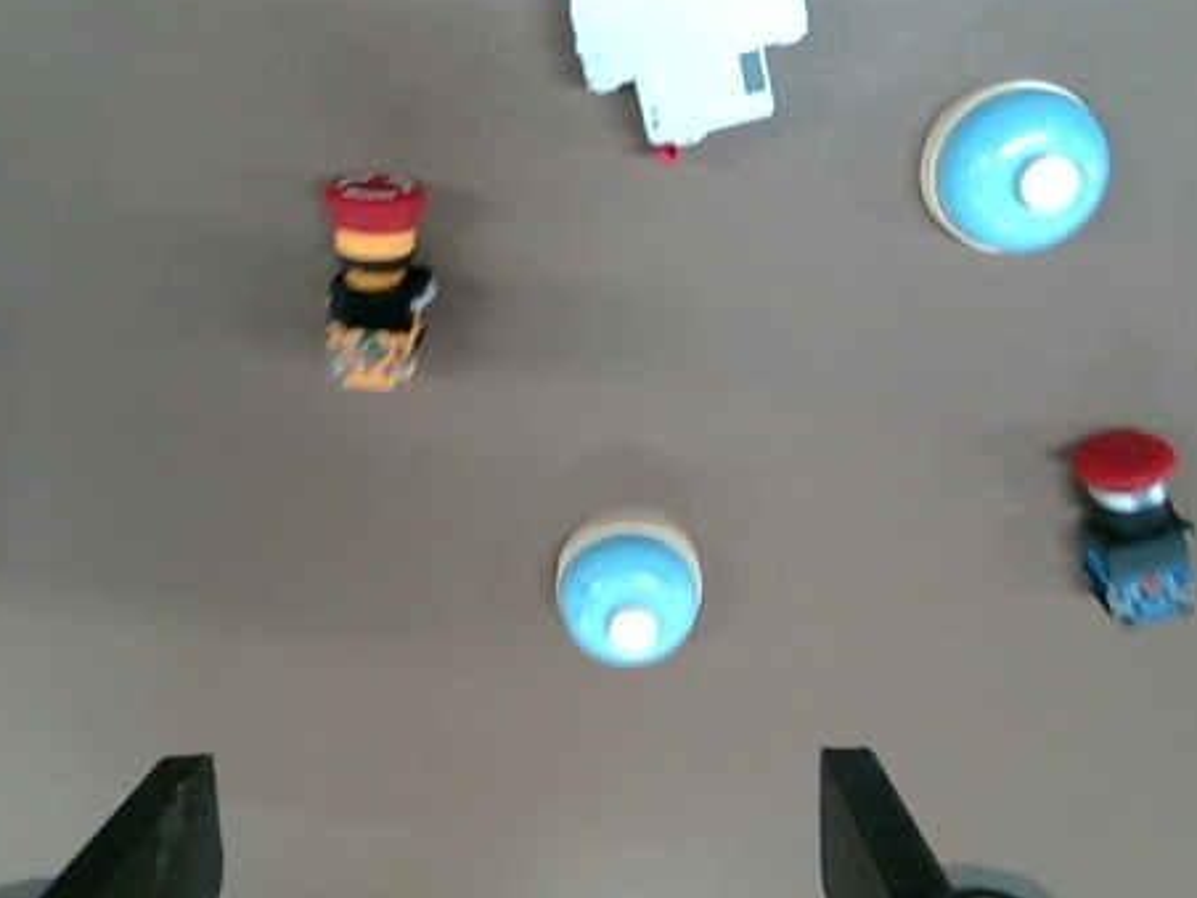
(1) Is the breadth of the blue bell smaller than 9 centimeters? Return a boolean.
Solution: True
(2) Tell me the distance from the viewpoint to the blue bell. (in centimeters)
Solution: 42.1 centimeters.
